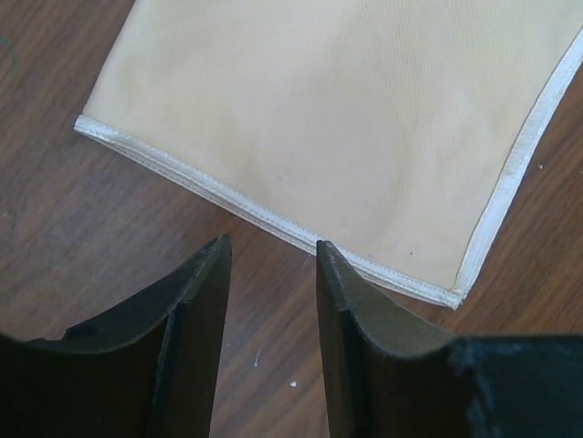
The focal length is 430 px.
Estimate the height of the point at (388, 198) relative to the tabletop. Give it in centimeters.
0.0
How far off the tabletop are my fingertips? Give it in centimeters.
9.2
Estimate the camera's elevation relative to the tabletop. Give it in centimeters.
23.8
